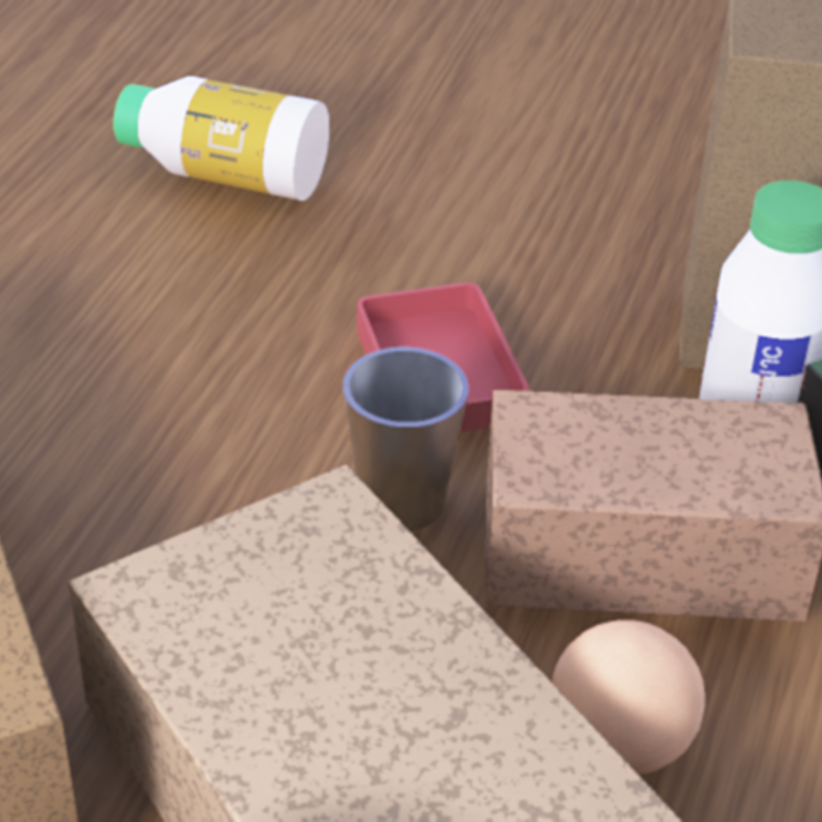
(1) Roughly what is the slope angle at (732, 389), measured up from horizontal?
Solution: 90 deg
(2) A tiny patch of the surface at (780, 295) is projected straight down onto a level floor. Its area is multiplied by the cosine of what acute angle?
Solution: 68 deg
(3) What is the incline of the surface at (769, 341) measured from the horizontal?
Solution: 89 deg
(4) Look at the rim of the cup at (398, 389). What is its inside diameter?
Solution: 4.2 centimetres
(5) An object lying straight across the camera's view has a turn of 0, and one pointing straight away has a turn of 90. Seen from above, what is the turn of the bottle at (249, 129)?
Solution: 19 deg
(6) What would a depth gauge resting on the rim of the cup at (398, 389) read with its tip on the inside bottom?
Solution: 5.1 centimetres
